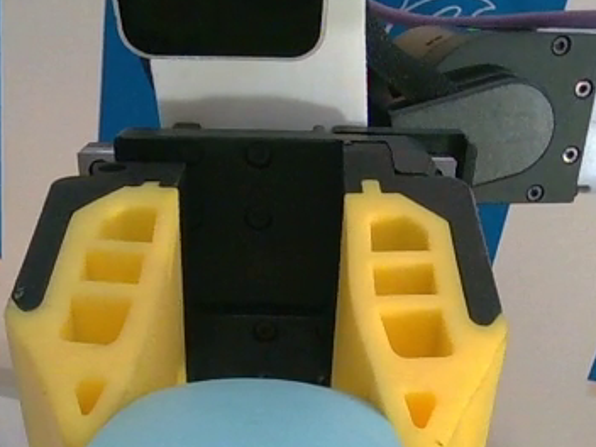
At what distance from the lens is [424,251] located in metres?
0.12

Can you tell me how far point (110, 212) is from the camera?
4.99 inches

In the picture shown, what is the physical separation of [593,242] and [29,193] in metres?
0.58

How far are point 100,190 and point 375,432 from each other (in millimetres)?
78

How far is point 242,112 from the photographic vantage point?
167 mm

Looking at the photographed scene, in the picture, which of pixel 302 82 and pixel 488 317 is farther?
pixel 302 82

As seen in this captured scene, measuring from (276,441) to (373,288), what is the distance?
1.73 inches

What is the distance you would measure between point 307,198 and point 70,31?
0.59 m

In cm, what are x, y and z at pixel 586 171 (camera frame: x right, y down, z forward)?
(10.1, -1.8, 24.2)

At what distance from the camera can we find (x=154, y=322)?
11.0 centimetres

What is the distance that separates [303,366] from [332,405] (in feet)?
0.25

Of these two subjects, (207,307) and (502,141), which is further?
(502,141)

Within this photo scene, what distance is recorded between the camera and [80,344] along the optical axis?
102 millimetres

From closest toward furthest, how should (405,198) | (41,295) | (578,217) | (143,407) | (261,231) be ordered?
(143,407) < (41,295) < (405,198) < (261,231) < (578,217)

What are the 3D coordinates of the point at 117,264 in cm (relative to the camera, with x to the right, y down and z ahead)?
(-3.3, 0.8, 11.9)

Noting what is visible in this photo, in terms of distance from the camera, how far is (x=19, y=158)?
27.95 inches

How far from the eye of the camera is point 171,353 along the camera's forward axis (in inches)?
4.97

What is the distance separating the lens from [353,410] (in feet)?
0.29

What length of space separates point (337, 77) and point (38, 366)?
0.10m

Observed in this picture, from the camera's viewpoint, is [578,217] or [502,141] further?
[578,217]

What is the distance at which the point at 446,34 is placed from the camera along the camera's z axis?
9.30 inches

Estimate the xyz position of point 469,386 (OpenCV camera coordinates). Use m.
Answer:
(0.026, 0.025, 0.100)

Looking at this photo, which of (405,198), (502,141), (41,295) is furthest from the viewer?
(502,141)
